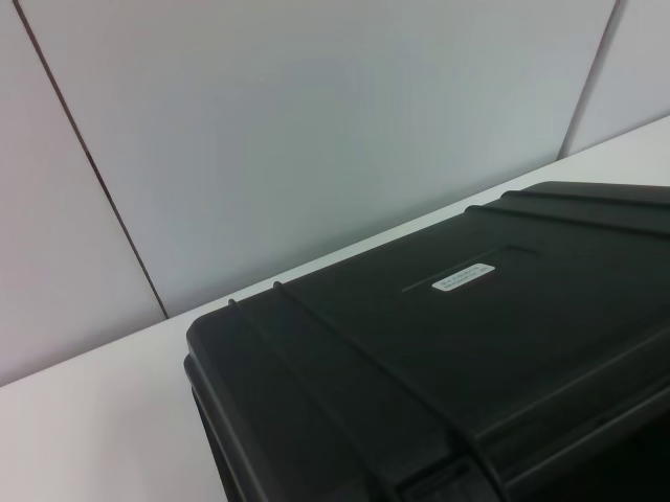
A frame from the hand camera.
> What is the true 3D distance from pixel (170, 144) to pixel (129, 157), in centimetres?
2.6 cm
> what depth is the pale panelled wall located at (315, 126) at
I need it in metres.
0.451 m
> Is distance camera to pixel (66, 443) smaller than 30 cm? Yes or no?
No
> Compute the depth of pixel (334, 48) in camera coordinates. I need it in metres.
0.414 m
